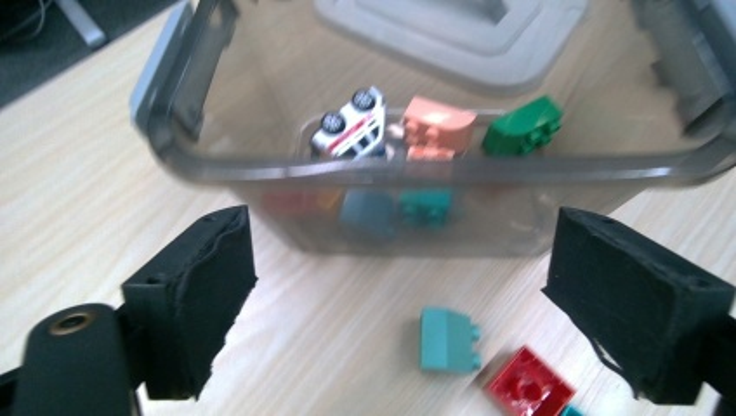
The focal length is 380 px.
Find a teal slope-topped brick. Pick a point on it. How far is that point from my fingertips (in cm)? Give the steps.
Where the fingertips would meet: at (400, 233), depth ≈ 11.4 cm
Teal slope-topped brick: at (448, 335), depth ≈ 20.4 cm
Ahead = object depth − fingertip depth = 20.4 − 11.4 = 9.0 cm
Right of the fingertips ≈ 3.4 cm
Down from the fingertips ≈ 6.2 cm
Total distance = √(ahead² + right² + down²) = √(9.0² + 3.4² + 6.2²) = 11.4 cm
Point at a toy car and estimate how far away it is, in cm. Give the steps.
Location: (348, 136)
Edges: (322, 123), (384, 123)
Apparent size = 384 − 322 = 62 px
Physical size ≈ 4.4 cm
Depth = focal length × physical size ÷ apparent size = 380 × 4.4 ÷ 62 = 27.0 cm
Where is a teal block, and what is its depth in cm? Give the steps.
Location: (422, 203)
Edges: (400, 208), (448, 208)
Apparent size = 448 − 400 = 48 px
Physical size ≈ 2.2 cm
Depth = focal length × physical size ÷ apparent size = 380 × 2.2 ÷ 48 = 17.4 cm
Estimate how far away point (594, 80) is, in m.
0.239
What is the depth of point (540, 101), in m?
0.264
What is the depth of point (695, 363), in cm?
6.3
